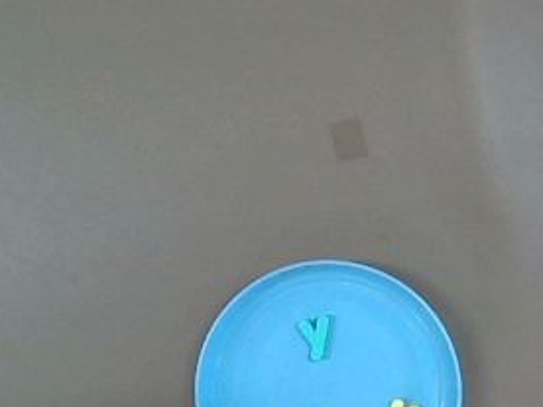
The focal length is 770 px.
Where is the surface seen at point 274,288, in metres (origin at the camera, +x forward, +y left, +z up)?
(0.577, -0.003, -0.064)

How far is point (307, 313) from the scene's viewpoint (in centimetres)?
57.7

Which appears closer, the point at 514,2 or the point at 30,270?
the point at 514,2

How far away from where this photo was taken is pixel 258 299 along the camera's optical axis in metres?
0.58

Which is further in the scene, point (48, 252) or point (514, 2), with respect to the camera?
point (48, 252)

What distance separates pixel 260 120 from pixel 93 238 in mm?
157

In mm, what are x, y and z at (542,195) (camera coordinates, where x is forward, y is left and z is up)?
(557, -203, 7)

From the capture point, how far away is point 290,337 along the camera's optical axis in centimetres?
57.9

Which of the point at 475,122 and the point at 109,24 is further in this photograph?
the point at 109,24

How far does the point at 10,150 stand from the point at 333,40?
25.8 cm

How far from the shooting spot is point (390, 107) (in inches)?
22.85

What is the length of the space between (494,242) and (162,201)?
25.4 centimetres

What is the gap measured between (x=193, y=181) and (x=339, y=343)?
16.4cm

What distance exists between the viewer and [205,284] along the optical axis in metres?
0.60

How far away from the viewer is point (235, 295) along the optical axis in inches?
23.40

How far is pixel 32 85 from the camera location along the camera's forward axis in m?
0.63

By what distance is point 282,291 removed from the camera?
1.896ft

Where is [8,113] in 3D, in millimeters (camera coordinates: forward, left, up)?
(631, 194, 65)

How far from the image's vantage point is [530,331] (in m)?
0.55

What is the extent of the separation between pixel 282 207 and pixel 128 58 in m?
0.16

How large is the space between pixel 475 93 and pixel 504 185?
0.07 meters
